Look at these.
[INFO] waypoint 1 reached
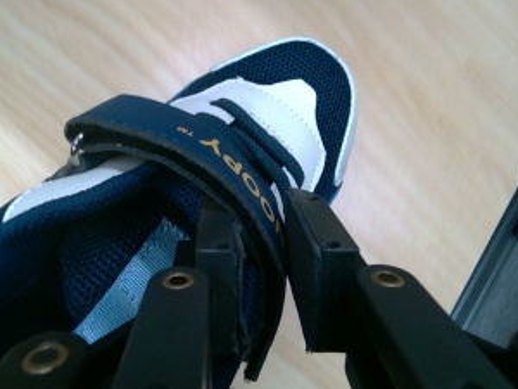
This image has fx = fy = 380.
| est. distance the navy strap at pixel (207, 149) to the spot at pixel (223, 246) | 2.6 cm |
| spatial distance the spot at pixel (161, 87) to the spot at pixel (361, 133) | 12.1 cm |
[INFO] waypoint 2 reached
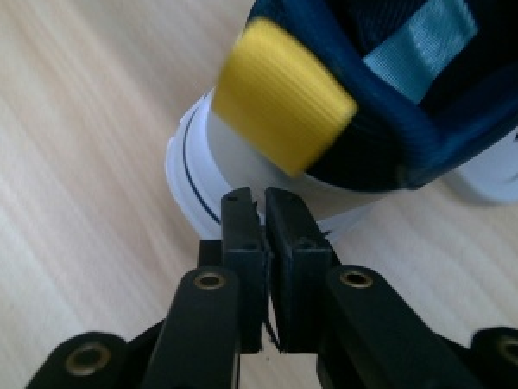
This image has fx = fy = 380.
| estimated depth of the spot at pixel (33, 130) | 16.2 cm |
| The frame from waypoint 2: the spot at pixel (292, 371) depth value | 16.1 cm |
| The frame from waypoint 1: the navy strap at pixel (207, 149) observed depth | 9.1 cm |
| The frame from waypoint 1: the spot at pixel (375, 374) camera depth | 6.9 cm |
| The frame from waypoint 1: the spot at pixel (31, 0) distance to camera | 17.6 cm |
